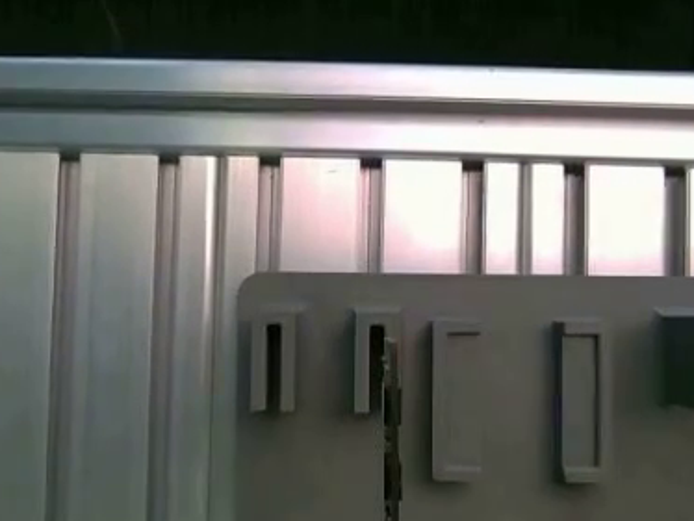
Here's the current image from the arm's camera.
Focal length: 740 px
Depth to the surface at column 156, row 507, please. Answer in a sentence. The scene depth at the surface at column 156, row 507 is 27.7cm.
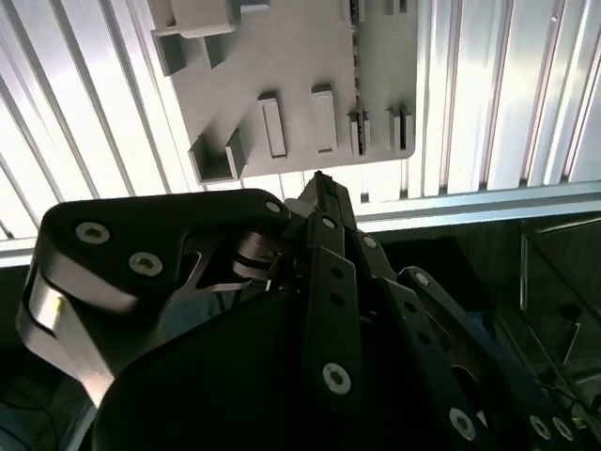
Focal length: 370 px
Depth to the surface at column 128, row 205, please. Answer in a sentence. The scene depth at the surface at column 128, row 205 is 8.8cm.
